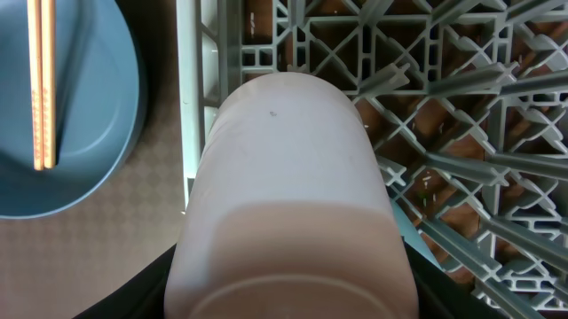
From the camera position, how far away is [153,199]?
0.26m

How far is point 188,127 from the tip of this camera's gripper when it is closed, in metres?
0.09

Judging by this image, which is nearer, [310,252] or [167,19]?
[310,252]

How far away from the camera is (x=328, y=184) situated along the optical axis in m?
0.07

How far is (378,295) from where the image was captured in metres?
0.06

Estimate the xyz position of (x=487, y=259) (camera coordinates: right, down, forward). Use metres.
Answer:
(0.114, 0.056, 0.157)

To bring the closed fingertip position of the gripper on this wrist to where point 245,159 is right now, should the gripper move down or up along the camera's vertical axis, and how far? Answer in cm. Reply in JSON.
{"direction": "up", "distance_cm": 3.5}

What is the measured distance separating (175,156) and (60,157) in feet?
0.34

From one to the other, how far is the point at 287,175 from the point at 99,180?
19.0 centimetres

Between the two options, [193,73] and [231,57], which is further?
[231,57]

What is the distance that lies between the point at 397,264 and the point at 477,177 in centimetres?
12.2

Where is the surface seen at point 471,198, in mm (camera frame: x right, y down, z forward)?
(147, 32, 220)

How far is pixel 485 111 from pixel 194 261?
0.24 m

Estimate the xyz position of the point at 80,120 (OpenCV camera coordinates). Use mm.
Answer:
(-174, -32, 247)

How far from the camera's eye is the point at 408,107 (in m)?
0.22

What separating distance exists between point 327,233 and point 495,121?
222 mm

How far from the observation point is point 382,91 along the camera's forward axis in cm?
18.3

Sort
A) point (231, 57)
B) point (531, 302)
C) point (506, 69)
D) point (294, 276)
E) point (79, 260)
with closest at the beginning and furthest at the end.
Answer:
1. point (294, 276)
2. point (506, 69)
3. point (231, 57)
4. point (531, 302)
5. point (79, 260)

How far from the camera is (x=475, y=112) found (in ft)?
0.72

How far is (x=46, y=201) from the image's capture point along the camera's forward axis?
0.23 meters

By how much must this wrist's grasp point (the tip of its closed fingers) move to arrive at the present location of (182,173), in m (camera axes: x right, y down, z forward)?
(-0.086, -0.022, 0.155)

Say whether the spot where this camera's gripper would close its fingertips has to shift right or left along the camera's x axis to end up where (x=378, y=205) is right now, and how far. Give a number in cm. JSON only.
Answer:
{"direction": "right", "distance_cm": 2.5}

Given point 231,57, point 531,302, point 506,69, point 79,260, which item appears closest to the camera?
point 506,69

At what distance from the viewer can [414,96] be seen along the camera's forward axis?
0.723ft

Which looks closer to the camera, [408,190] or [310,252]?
[310,252]

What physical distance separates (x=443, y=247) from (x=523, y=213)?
8.8 centimetres

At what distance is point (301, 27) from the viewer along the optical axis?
0.22m
